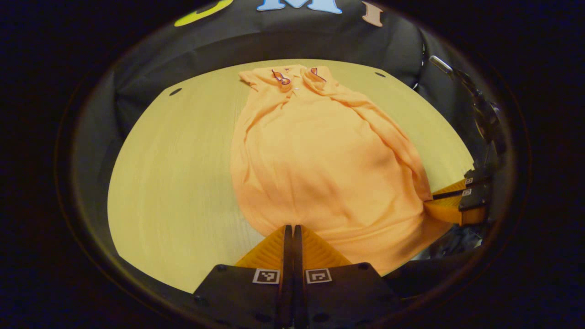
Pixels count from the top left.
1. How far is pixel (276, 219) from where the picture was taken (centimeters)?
15.2 cm
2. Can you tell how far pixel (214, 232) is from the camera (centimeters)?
14.0 cm
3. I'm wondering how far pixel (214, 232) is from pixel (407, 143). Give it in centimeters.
33.8 cm
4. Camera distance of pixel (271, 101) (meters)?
0.251 m
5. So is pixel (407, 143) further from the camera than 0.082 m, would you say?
yes
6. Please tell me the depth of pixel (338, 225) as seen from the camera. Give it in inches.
5.8 in
